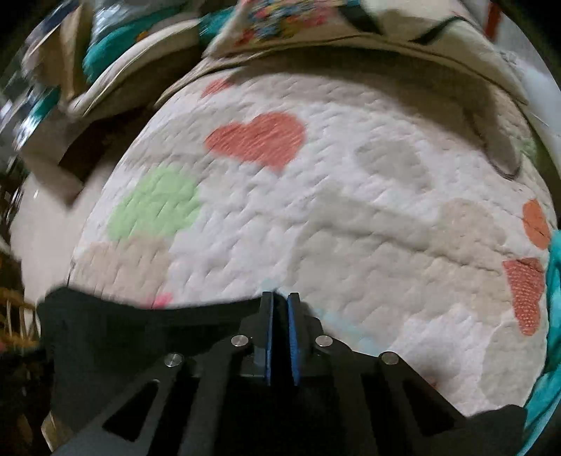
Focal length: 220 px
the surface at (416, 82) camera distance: 17.1 centimeters.
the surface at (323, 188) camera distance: 15.7 centimeters.
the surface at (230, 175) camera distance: 16.8 centimeters.
